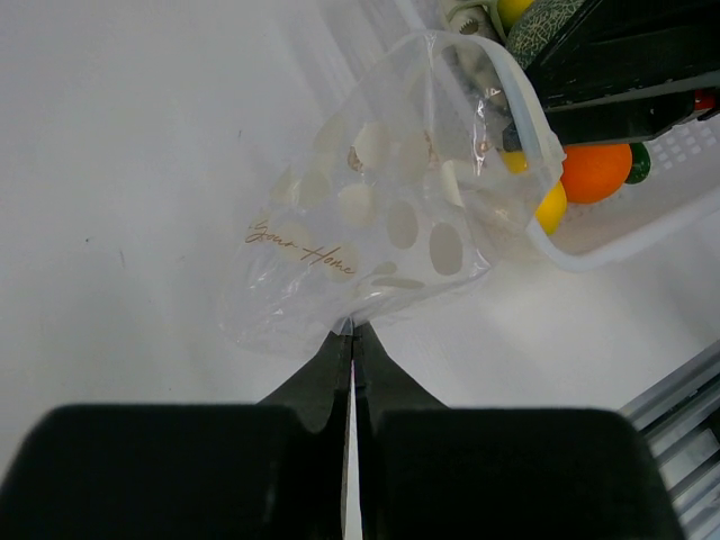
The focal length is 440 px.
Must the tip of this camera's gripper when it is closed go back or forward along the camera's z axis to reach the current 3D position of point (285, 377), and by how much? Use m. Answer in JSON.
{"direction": "forward", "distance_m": 0.214}

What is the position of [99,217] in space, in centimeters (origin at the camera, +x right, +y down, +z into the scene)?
(-22.0, -4.7, 36.5)

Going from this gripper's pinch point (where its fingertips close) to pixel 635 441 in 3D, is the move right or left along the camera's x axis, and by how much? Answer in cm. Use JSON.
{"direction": "right", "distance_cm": 2.2}

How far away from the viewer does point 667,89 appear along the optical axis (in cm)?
16.7

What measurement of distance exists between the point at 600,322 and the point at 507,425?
0.473m

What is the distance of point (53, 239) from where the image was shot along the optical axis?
0.352 meters

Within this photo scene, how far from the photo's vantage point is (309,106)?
0.436m

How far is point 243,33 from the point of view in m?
0.443

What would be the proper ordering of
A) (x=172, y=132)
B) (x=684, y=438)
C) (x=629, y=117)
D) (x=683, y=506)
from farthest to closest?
(x=684, y=438) > (x=172, y=132) > (x=629, y=117) > (x=683, y=506)

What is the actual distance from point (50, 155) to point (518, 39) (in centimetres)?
42.3

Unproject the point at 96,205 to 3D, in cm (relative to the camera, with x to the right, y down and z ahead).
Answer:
(-22.4, -5.8, 36.7)

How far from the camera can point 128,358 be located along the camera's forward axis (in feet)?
1.119

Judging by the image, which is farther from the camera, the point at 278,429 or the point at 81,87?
the point at 81,87

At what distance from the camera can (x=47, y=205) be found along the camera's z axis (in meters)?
0.358

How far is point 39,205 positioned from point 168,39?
19.9 centimetres

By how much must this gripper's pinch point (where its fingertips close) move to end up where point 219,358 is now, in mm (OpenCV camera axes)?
(-113, 49, 207)

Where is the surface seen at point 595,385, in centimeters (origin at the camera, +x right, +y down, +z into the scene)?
(22.8, 10.8, 42.4)

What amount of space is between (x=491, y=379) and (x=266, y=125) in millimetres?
320

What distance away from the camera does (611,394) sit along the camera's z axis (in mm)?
425

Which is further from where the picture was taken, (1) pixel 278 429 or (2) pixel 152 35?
(2) pixel 152 35

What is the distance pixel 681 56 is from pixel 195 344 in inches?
13.66

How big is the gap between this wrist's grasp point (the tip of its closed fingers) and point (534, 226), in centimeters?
23.0

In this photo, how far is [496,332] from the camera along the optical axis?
41.5 centimetres

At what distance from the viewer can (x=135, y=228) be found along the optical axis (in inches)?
14.50

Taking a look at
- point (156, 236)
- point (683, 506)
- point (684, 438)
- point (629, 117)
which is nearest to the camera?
point (683, 506)

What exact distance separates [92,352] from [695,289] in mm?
597

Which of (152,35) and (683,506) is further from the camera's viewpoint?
(152,35)
